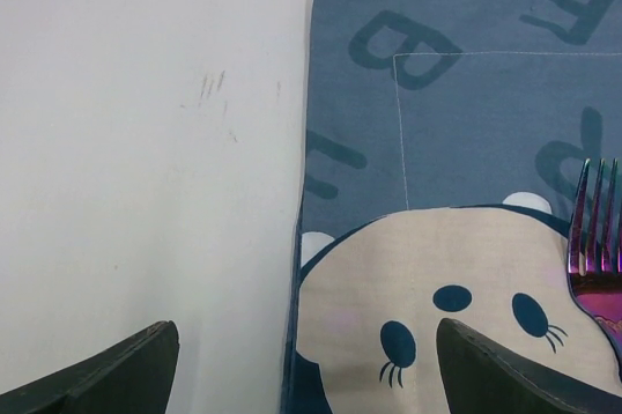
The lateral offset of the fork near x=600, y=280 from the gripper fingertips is 126 millimetres right.
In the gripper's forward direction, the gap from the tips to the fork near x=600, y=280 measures 40 millimetres.
